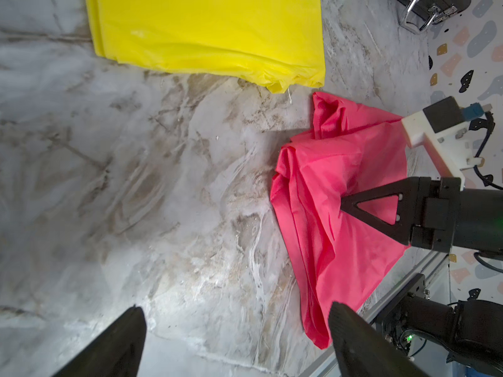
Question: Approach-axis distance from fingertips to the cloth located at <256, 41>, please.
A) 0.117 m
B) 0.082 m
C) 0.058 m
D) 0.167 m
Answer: D

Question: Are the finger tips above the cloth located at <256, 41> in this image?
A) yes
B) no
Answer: B

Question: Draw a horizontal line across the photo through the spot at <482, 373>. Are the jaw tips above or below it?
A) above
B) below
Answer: A

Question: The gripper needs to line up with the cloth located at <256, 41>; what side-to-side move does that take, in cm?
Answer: 1.7 cm right

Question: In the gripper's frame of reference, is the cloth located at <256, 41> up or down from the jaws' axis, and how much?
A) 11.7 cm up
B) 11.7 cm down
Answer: A

